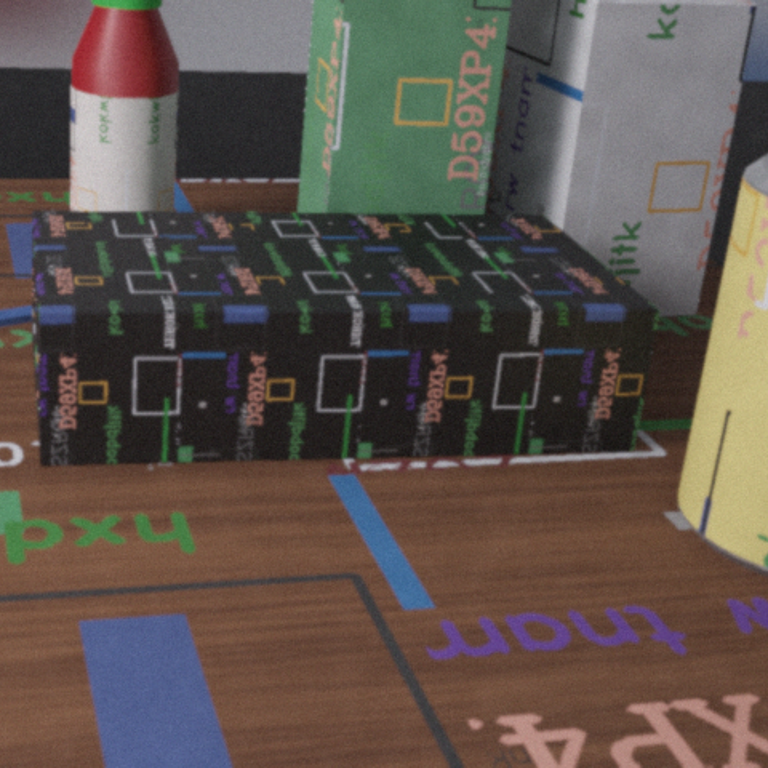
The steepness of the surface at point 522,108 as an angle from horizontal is 90°.
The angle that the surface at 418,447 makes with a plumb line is 1°.
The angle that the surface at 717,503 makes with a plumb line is 0°.
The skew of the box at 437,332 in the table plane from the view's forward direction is 73°.
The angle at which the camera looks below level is 23°.
